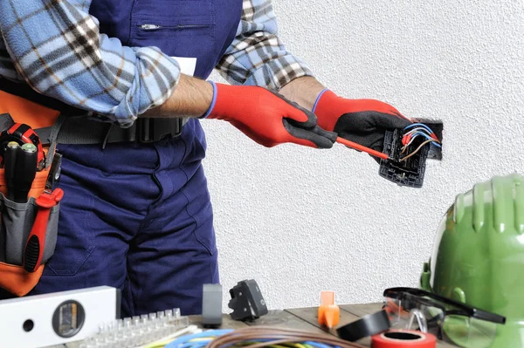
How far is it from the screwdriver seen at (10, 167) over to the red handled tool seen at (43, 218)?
About 0.09m apart.
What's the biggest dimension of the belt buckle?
Roughly 0.08m at its longest.
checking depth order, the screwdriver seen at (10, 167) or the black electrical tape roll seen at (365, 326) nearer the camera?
The black electrical tape roll, it seems.
